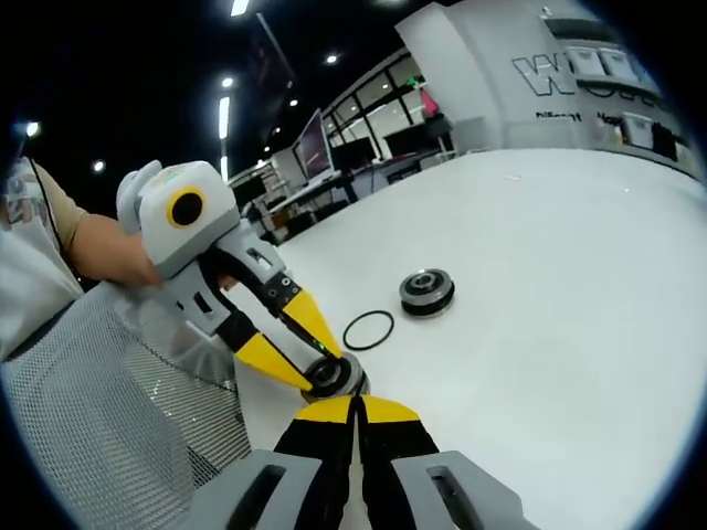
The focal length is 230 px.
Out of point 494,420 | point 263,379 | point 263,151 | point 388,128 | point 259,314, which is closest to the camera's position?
point 494,420

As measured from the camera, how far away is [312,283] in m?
0.310

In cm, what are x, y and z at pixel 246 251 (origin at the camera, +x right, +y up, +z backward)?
(-8.0, 2.1, -15.6)

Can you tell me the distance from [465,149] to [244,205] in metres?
3.026

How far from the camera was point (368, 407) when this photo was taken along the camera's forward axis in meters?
0.088

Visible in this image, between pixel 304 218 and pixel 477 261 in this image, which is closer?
pixel 477 261

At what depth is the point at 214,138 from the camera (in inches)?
104.92

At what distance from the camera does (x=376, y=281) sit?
24.6cm

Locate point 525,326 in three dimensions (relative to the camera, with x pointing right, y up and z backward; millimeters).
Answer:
(108, -30, -119)

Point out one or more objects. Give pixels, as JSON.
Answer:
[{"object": "loose ring", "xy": [367, 329]}]

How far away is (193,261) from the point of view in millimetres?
139

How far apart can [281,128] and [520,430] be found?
190.23 inches

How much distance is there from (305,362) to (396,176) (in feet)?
7.088

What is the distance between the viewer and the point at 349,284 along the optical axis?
0.264 metres

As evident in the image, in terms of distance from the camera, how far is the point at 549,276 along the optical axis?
0.456 ft

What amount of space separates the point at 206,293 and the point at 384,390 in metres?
0.131

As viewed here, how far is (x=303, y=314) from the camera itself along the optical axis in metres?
0.139

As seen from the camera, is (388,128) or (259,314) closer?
(259,314)
